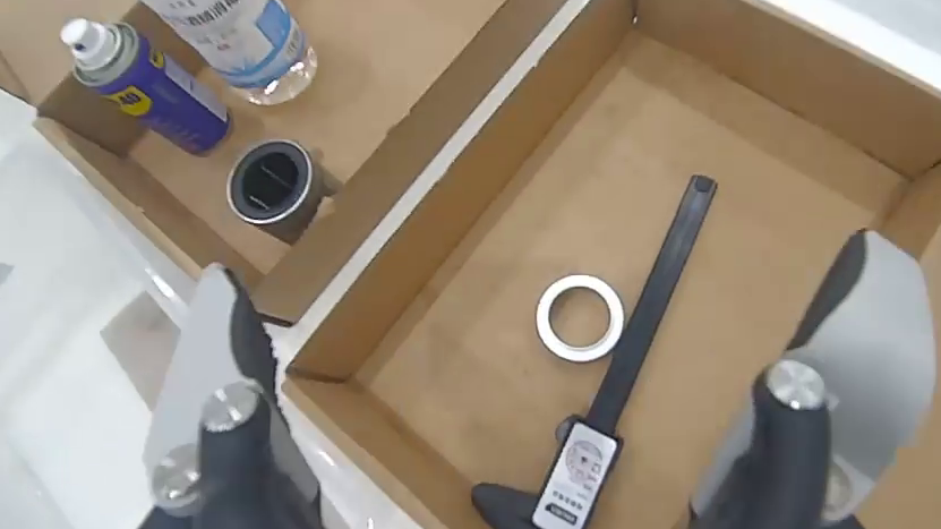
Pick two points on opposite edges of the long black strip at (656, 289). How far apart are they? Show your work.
Physical size ≈ 16.1 cm
Edge pixels: (598, 428), (704, 176)
Size in pixels = sqrt((704 - 598)^2 + (428 - 176)^2) = 273 px
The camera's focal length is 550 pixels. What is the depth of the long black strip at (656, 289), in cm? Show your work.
Depth = focal length * physical size / size in pixels = 550 * 16.1 / 273 = 32.4 cm
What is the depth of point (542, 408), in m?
0.309
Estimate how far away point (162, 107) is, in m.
0.334
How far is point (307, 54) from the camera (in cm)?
38.0
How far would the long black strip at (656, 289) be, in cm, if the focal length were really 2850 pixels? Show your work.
Depth = focal length * physical size / size in pixels = 2850 * 16.1 / 273 = 168.1 cm
